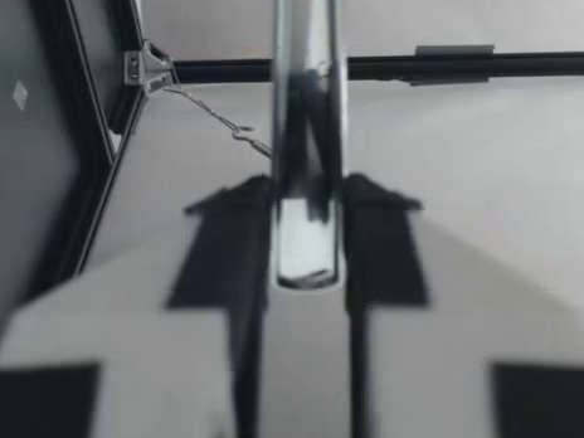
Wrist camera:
I want the depth gap: how far behind the spot at (x=83, y=115) is the spot at (x=147, y=1)?
=> 221 millimetres
If you measured from the camera, would the spot at (x=520, y=53) or the spot at (x=62, y=238) be closer?
=> The spot at (x=62, y=238)
Depth-wise, how much farther is the spot at (x=473, y=82) than the spot at (x=276, y=397)?
=> 292 millimetres
Estimate the camera's range to the spot at (x=414, y=181).
=> 844 millimetres
Please give distance of the spot at (x=520, y=53) from the spot at (x=83, y=115).
=> 514 millimetres
